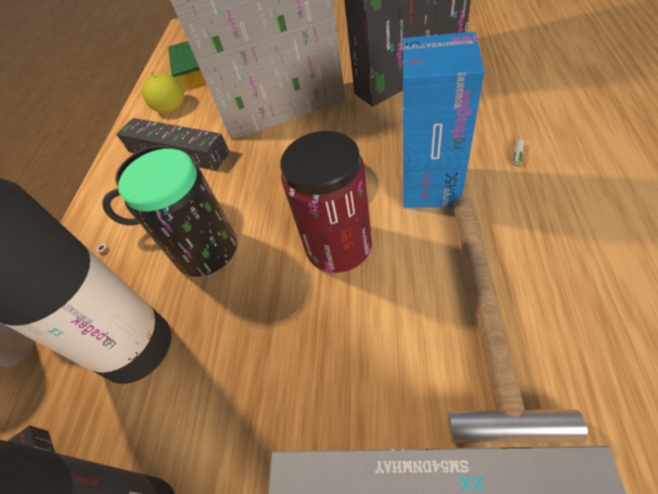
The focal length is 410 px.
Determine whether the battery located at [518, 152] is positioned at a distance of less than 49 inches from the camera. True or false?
True
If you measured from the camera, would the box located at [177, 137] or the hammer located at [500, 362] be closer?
hammer
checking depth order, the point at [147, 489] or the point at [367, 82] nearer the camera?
point at [147, 489]
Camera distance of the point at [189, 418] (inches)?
16.6
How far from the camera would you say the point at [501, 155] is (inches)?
22.4
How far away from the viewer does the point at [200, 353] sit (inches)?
18.2
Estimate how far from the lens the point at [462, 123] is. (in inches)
16.6
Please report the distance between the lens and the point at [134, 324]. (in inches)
16.1
